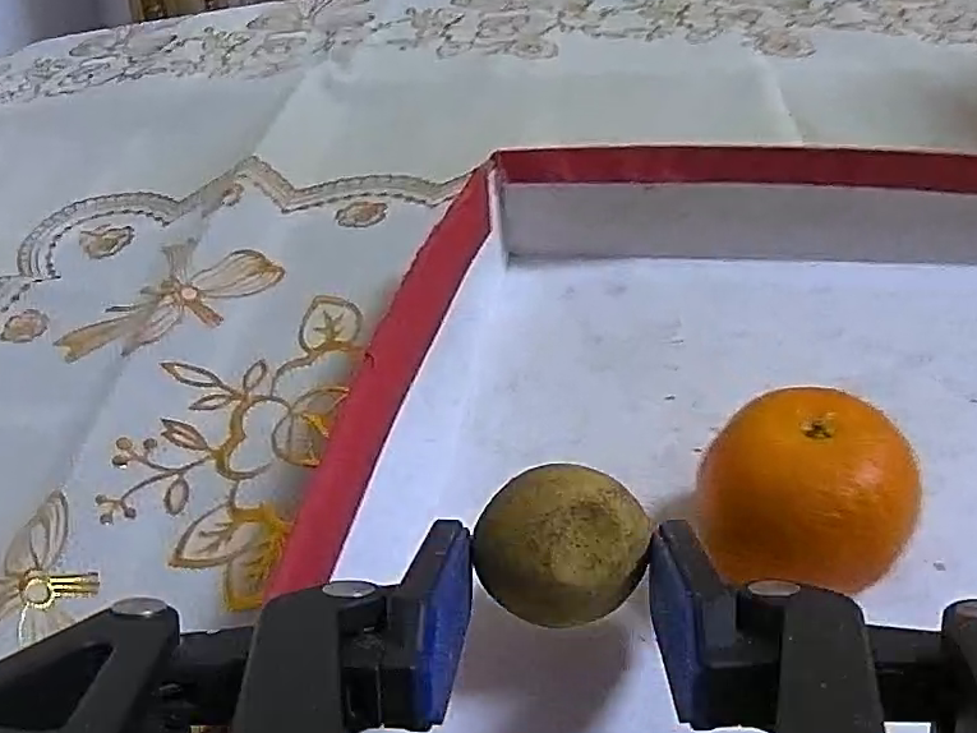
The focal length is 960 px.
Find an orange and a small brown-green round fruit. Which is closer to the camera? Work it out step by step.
Orange: at (807, 485), depth ≈ 16.2 cm
Small brown-green round fruit: at (562, 543), depth ≈ 13.8 cm
Compare the depths: 13.8 < 16.2
Closer: small brown-green round fruit
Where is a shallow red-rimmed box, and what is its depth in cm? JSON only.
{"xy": [390, 346], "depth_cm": 20.3}
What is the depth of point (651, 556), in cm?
14.0
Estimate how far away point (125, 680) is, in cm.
7.7
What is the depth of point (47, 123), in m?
0.417
